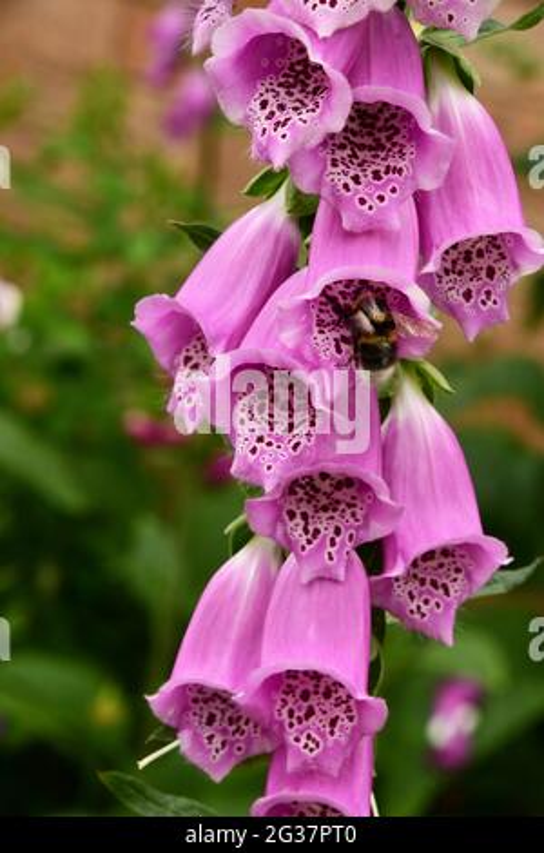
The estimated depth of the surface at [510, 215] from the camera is 50.8cm.
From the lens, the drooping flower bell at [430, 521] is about 50.5cm away.
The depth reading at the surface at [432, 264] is 49.5cm.
